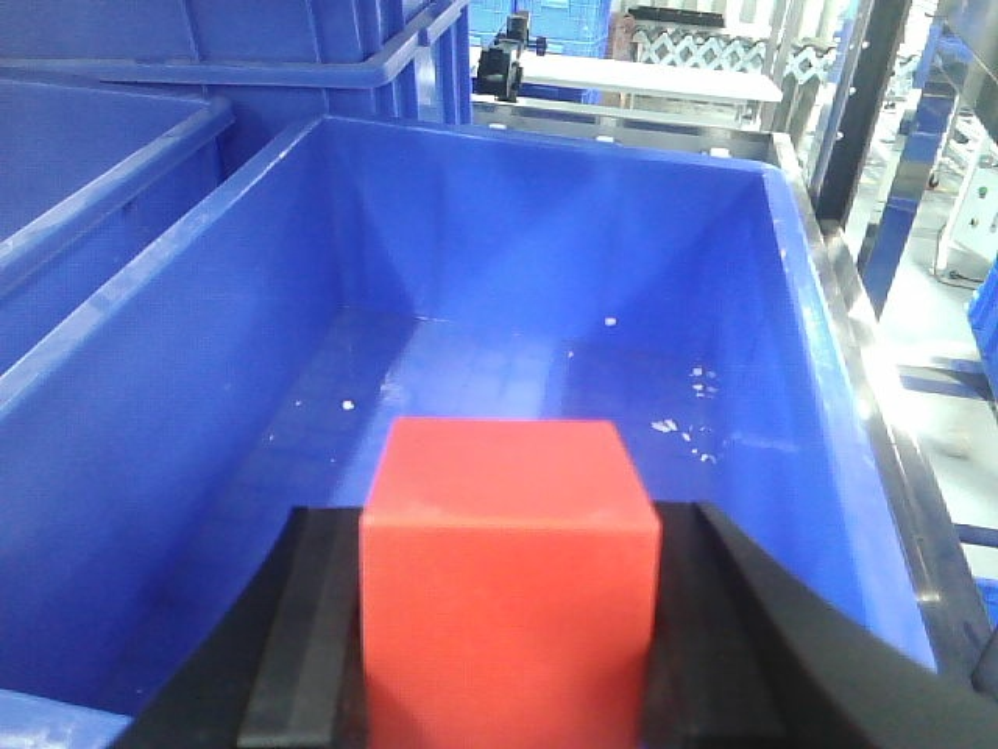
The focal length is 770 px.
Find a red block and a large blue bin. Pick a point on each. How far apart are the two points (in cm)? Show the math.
Red block: pixel (510, 531), depth ≈ 8.5 cm
Large blue bin: pixel (337, 295), depth ≈ 64.1 cm
Difference in the image plane ≈ 14.7 cm
Depth difference = 64.1 − 8.5 = 55.6 cm
Total distance = √(difference in the image plane² + depth difference²) = √(14.7² + 55.6²) = 57.5 cm
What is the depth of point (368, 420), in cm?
54.8
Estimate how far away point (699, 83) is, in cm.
256.2
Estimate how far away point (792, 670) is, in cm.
7.3
